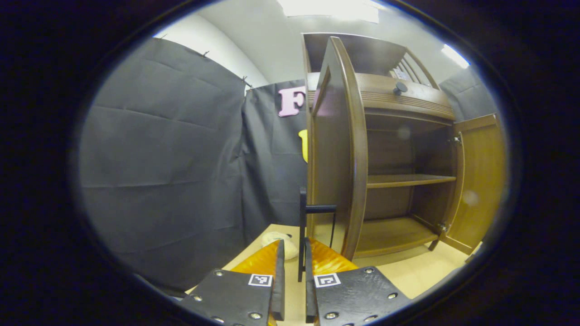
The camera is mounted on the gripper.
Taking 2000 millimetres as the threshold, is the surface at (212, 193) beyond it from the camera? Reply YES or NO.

NO

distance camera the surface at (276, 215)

1216 millimetres

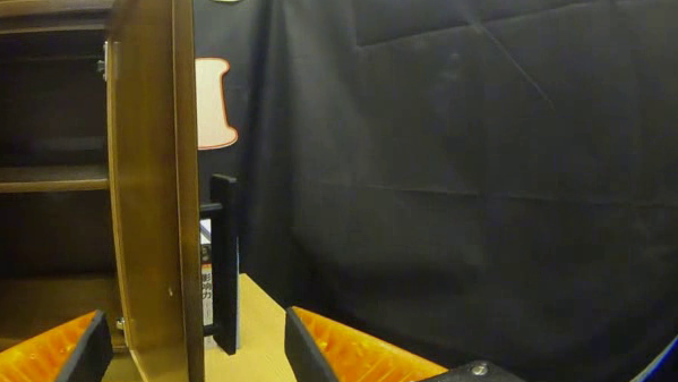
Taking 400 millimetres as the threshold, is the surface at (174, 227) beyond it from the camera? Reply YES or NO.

NO

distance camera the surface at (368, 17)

791 millimetres

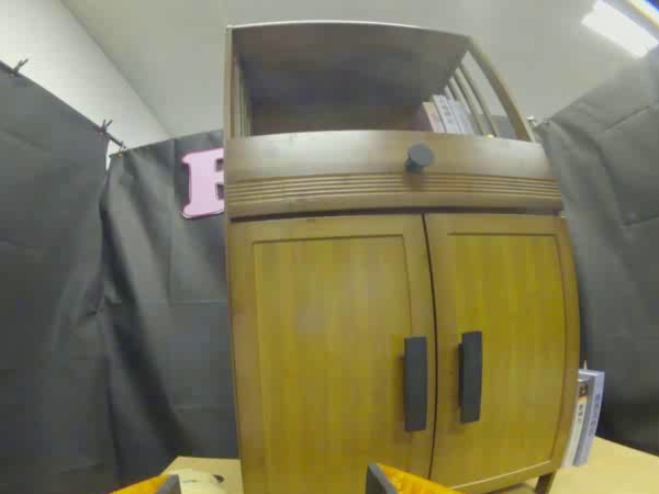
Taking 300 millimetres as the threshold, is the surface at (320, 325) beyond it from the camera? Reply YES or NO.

YES

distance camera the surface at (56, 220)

1043 millimetres

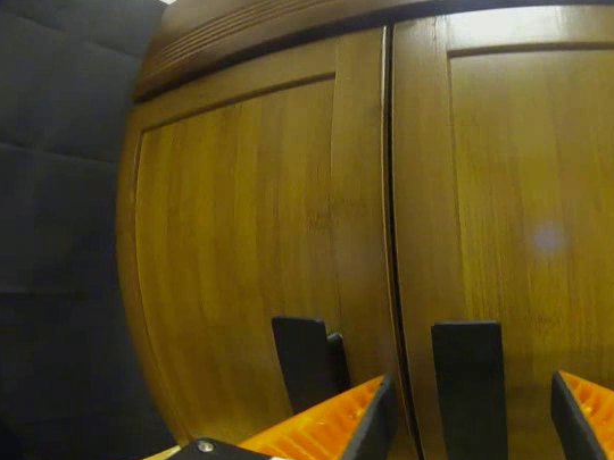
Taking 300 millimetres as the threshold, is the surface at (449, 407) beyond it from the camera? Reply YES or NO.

NO

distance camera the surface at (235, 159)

246 millimetres

